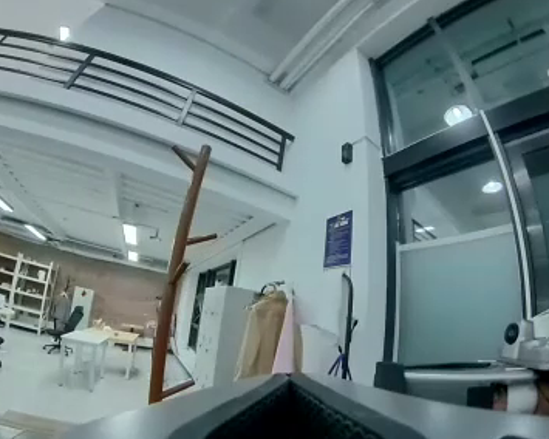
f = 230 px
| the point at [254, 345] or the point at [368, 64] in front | The point at [254, 345] |
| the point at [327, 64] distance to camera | 321 cm |
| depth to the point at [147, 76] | 249 cm |
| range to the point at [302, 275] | 219 cm |
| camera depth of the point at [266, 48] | 331 cm |
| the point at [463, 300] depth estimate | 123 cm |
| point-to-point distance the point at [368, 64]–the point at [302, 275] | 289 cm |
